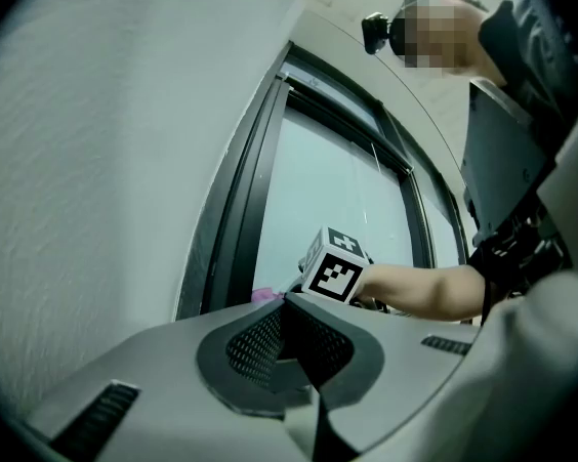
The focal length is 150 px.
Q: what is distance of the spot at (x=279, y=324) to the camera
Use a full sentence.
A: The spot at (x=279, y=324) has a depth from the camera of 3.9 in.
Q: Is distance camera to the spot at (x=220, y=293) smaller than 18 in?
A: yes
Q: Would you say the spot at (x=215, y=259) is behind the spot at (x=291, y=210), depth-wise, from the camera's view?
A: no
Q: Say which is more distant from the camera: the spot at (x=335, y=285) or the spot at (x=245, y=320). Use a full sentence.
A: Of the spot at (x=335, y=285) and the spot at (x=245, y=320), the one with the larger depth is the spot at (x=335, y=285).
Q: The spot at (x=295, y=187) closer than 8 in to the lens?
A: no
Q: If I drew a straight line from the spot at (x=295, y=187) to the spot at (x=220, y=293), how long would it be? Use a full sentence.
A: The direct distance between the spot at (x=295, y=187) and the spot at (x=220, y=293) works out to 12.6 in.
